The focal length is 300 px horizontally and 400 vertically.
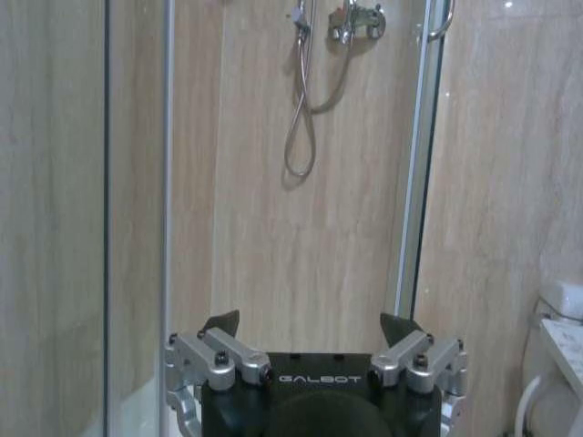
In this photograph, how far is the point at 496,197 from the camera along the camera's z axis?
38.64 inches

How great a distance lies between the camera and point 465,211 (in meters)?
1.011

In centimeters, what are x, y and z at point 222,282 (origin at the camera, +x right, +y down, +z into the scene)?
(-31.7, 20.2, 129.9)

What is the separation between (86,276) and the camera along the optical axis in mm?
781

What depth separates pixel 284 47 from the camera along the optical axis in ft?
3.864

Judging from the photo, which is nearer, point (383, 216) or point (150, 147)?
point (150, 147)

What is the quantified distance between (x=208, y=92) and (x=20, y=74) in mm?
638

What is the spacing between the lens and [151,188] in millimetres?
964

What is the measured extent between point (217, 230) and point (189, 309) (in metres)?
0.270

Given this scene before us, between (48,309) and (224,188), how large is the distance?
688 millimetres

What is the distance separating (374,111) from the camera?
1.087 m

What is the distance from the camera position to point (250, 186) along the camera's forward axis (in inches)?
48.72

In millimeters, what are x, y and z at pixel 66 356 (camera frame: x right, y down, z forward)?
(-579, 257, 747)

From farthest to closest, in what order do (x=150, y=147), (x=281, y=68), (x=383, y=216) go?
(x=281, y=68) → (x=383, y=216) → (x=150, y=147)

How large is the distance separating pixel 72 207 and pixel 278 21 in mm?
875

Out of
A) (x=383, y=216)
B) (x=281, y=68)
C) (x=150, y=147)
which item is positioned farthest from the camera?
(x=281, y=68)

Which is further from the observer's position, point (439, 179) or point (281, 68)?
point (281, 68)

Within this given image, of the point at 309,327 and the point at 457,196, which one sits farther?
the point at 309,327

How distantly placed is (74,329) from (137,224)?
0.273 m

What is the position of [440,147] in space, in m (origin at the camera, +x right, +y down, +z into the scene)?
(0.497, -0.190, 1.014)

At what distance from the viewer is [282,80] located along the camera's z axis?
1184mm

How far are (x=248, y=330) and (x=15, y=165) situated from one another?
878 mm

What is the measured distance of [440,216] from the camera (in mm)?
1035
